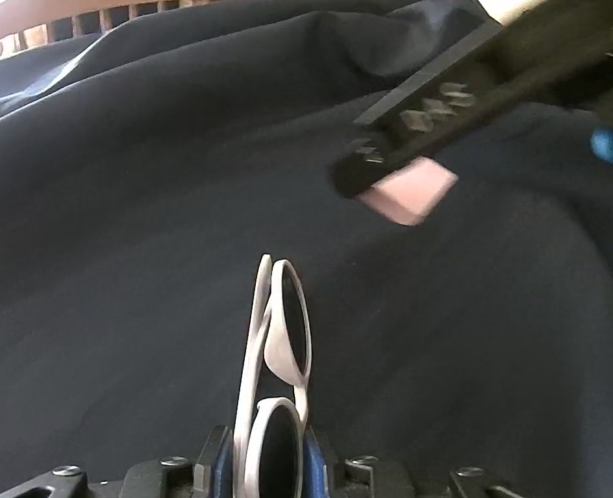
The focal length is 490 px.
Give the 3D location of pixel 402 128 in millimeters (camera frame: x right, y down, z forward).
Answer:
(29, -37, 144)

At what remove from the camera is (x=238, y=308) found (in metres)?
0.21

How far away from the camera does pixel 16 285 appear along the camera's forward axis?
20.5cm

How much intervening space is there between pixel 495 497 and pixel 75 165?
9.74 inches

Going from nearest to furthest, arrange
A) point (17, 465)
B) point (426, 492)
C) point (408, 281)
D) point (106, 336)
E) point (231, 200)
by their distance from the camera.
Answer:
point (426, 492) → point (17, 465) → point (106, 336) → point (408, 281) → point (231, 200)

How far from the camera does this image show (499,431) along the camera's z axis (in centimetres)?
17.1

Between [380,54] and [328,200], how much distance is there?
0.14 metres

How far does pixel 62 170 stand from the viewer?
0.780 ft

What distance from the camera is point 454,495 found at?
0.286 ft

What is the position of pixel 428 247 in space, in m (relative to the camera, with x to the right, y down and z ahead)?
(0.062, -0.002, 0.243)

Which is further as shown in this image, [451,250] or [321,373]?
[451,250]

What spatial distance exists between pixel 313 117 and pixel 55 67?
0.19m

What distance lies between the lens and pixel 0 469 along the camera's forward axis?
0.14 meters

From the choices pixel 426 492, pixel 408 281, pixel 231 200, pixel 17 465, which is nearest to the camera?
pixel 426 492

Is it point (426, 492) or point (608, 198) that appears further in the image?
point (608, 198)

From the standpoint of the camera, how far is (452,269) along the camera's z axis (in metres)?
0.23

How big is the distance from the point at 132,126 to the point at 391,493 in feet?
0.78

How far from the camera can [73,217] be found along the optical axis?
0.23m

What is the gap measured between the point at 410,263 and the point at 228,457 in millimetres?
146

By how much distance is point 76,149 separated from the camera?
24.1 centimetres

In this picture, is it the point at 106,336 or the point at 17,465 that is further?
the point at 106,336

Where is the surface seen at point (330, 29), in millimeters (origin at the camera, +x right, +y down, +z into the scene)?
(20, -158, 323)

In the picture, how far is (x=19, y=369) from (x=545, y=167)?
1.077 ft
